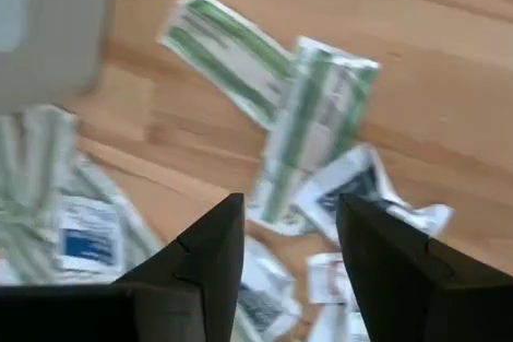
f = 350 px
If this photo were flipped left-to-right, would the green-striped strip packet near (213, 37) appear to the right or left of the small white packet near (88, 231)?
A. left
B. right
A. left

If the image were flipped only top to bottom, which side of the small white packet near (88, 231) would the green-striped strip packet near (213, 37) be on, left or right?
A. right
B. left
A. right

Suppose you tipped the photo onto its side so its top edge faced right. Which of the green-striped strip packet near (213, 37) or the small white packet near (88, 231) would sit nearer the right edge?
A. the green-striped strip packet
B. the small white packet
A. the green-striped strip packet

